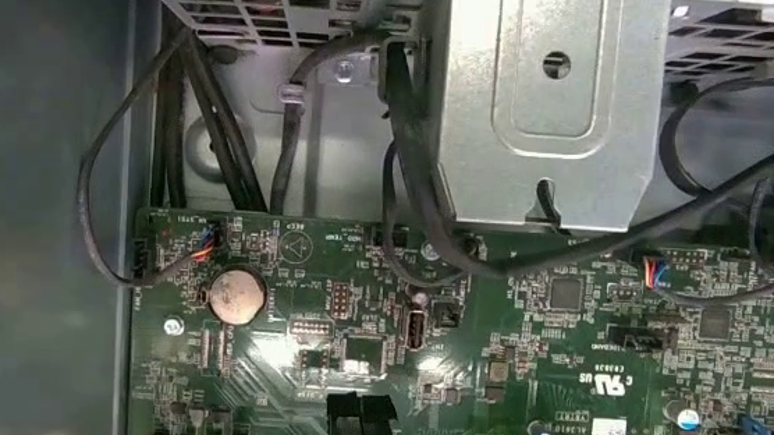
<question>Suppose a robot drags the metal drive cage a little to the right. Relative to the image, is that away from the centre or toward the centre?</question>
<answer>Away from the centre</answer>
<question>Would the lens need a longer focus distance for the coin battery at (235, 293) than for the metal drive cage?</question>
<answer>Yes</answer>
<question>If you reflected this image in a mirror held along its side edge, would the reflection show the metal drive cage to the left or right of the coin battery at (235, 293)?</question>
<answer>Left</answer>
<question>A person stands in front of the camera, facing it. Which of their hands, right or left, is farther from the coin battery at (235, 293)?</question>
<answer>Left</answer>
<question>A list sorted from nearest to farthest from the camera puts the metal drive cage before the coin battery at (235, 293). Is that order wrong or correct?</question>
<answer>Correct</answer>
